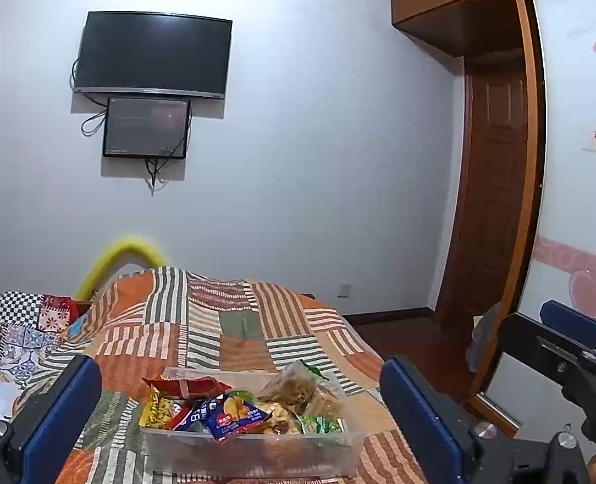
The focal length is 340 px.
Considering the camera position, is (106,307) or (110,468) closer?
(110,468)

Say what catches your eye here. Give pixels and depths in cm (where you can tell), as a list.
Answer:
- red packet (187, 386): 35.7 cm
- clear plastic box (242, 454)
- blue packet (228, 418): 31.9 cm

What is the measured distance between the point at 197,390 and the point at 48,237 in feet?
4.802

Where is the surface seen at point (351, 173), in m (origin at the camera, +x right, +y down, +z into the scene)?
(0.317, -0.402, 1.946)

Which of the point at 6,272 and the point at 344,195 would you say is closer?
the point at 6,272

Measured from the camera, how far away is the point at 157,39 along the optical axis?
127.8 centimetres

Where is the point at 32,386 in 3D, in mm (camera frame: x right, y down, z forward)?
(-437, 242, 396)

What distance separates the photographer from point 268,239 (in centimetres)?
182.3

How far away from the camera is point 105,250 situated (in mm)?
1462

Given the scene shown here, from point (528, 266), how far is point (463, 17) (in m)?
1.427

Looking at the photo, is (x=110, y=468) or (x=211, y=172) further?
(x=211, y=172)

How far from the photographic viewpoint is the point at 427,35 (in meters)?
1.896

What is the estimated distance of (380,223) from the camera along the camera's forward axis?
83.59 inches

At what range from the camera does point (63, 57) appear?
3.795 feet

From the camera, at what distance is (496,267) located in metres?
1.928

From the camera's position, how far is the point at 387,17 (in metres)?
1.830

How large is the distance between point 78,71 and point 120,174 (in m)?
0.559

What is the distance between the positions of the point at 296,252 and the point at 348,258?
361 millimetres
